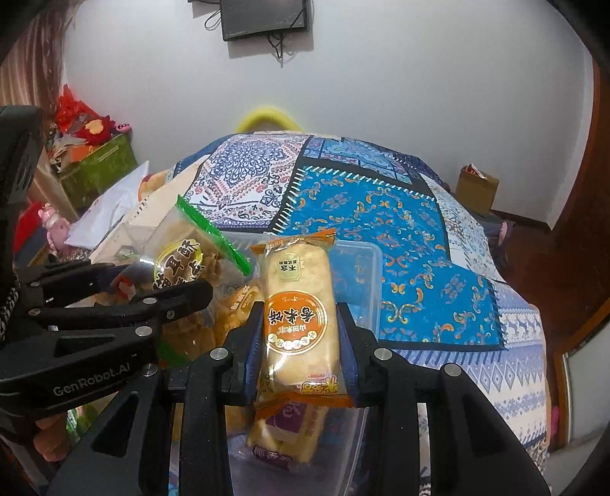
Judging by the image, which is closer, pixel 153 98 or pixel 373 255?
pixel 373 255

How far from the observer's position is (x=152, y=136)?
1176mm

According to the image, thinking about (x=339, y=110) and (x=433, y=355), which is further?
(x=339, y=110)

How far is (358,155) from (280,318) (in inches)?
14.93

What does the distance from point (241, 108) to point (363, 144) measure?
34.38 inches

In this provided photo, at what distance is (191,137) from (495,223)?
1.704 m

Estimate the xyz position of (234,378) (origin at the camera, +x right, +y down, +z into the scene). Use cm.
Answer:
(-2.1, 4.1, 6.7)

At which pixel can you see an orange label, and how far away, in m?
(297, 317), 0.103 m

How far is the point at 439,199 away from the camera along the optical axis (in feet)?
1.090

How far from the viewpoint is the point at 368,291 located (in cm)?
12.3

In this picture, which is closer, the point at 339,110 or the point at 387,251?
the point at 387,251

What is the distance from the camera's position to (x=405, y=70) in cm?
75.9

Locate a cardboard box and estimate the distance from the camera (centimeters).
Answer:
(477, 187), 81.8 centimeters

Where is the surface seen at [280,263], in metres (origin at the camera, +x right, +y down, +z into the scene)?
(-0.009, 0.006, 0.125)

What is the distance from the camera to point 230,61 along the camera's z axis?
847 millimetres

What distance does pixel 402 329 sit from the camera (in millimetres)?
177

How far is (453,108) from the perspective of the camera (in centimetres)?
82.1

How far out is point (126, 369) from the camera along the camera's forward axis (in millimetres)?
58

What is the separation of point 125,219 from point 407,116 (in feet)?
3.934
